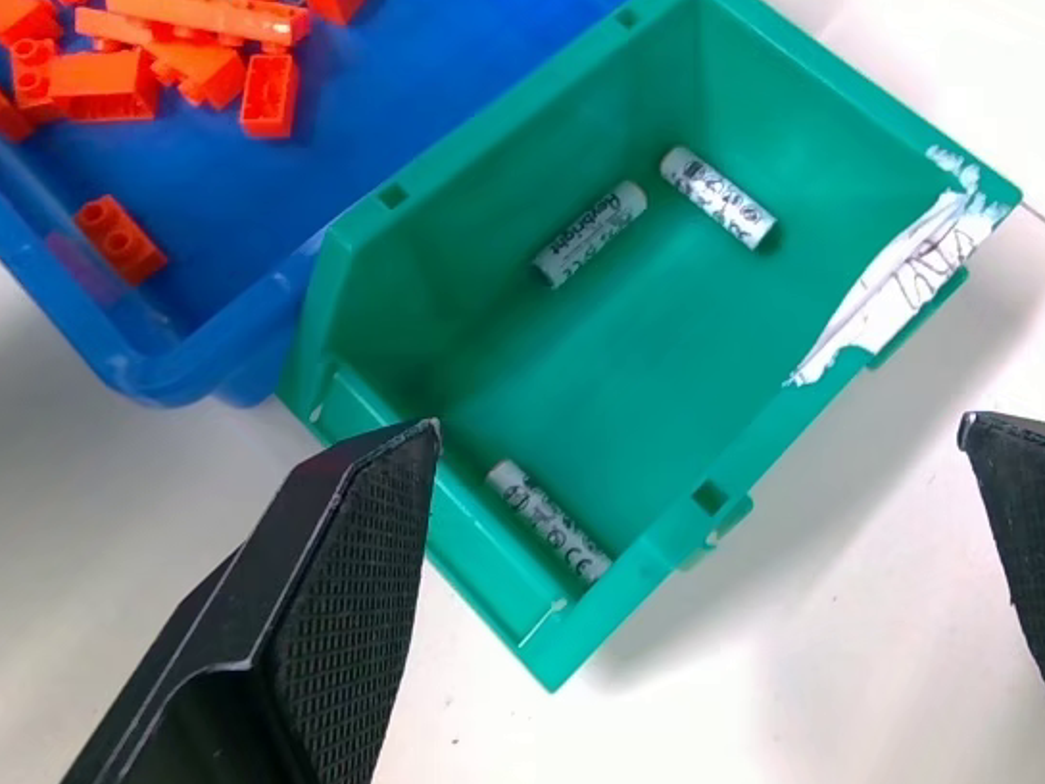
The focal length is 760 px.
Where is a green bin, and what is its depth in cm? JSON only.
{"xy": [465, 300], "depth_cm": 23.9}
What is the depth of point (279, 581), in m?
0.063
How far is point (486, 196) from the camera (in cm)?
21.1
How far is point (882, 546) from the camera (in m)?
0.241
